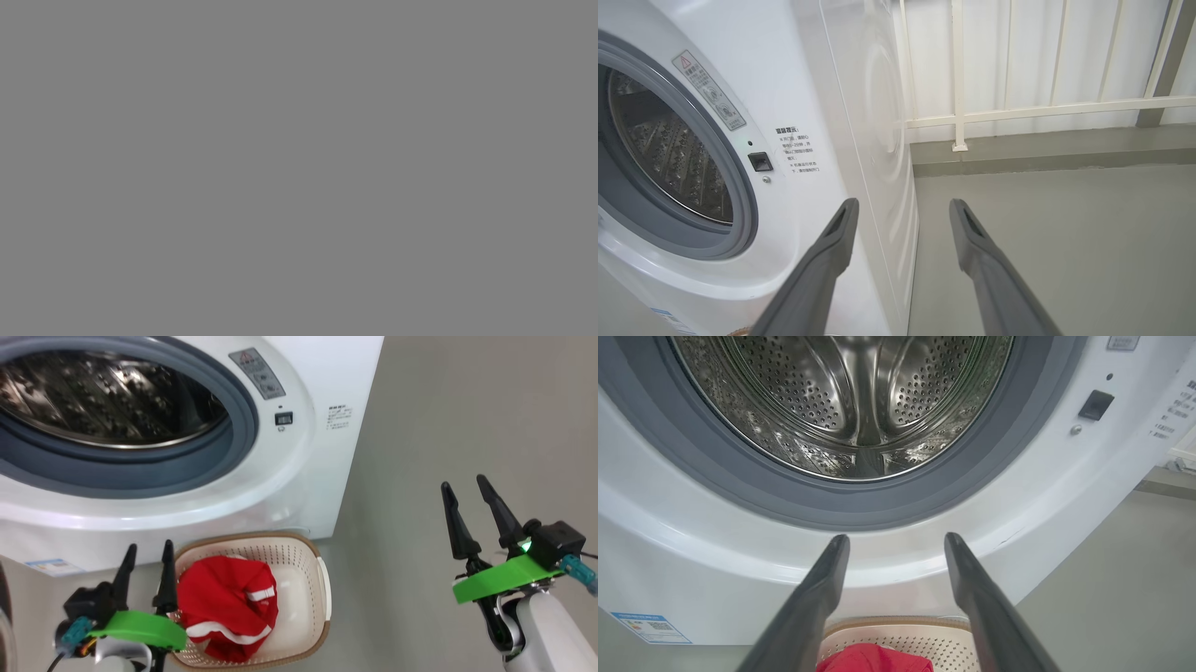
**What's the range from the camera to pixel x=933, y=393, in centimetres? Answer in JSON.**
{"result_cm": 44.6}

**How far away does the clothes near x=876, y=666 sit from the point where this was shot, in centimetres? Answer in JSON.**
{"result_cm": 29.9}

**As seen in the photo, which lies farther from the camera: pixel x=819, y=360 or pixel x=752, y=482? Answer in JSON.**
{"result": "pixel x=819, y=360"}

